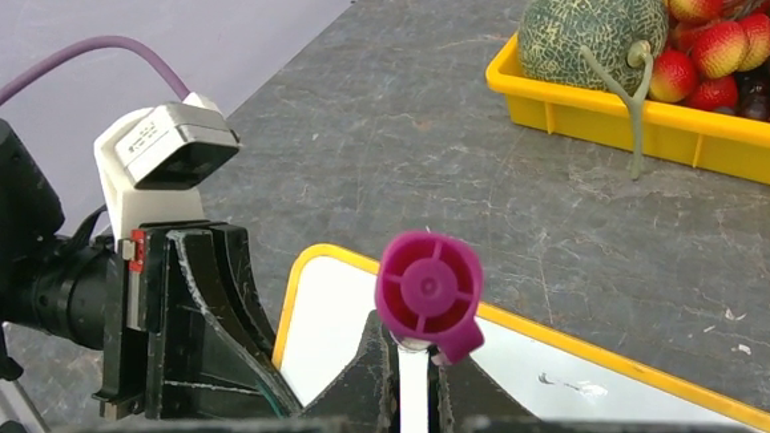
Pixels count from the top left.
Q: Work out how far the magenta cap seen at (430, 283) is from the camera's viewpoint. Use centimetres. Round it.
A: It's about 8 cm away.
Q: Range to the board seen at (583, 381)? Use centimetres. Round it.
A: Depth: 20 cm.
